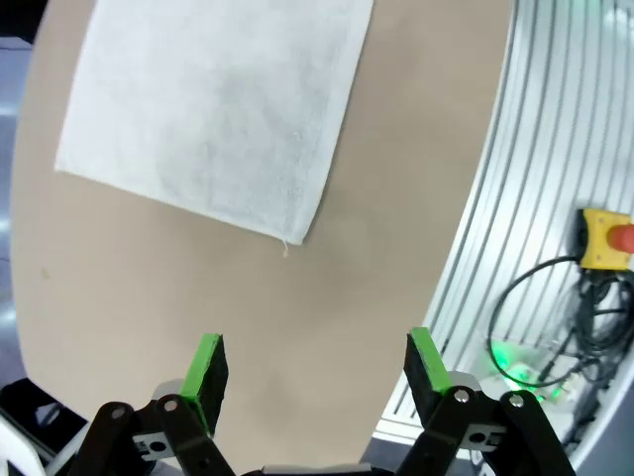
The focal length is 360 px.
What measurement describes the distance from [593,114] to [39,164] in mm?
779

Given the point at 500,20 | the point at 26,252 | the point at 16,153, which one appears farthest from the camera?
the point at 26,252

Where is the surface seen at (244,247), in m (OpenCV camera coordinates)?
(-0.072, 0.003, 0.358)

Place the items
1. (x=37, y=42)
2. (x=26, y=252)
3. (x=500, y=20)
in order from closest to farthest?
1. (x=500, y=20)
2. (x=37, y=42)
3. (x=26, y=252)

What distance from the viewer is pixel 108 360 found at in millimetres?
432

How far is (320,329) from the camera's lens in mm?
366

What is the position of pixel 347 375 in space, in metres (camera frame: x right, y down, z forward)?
(0.034, 0.142, 0.374)

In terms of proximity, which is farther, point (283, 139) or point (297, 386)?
point (297, 386)

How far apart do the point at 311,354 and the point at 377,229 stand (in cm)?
15.2

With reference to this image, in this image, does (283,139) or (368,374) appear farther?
(368,374)

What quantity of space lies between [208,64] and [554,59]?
448mm

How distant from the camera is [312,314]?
0.36 metres

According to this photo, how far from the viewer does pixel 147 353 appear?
415 mm

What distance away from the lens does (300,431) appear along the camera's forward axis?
0.40 m

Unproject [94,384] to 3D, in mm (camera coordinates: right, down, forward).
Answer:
(-340, 214, 451)

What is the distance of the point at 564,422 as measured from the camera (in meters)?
0.39

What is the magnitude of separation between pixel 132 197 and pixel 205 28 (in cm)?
20.0

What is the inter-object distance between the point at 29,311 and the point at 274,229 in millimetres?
456

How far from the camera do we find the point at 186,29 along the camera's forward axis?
313 mm

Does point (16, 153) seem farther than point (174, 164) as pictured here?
Yes

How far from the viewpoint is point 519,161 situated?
41.9 centimetres

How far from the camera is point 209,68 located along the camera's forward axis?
1.052 feet

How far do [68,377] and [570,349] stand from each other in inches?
31.25
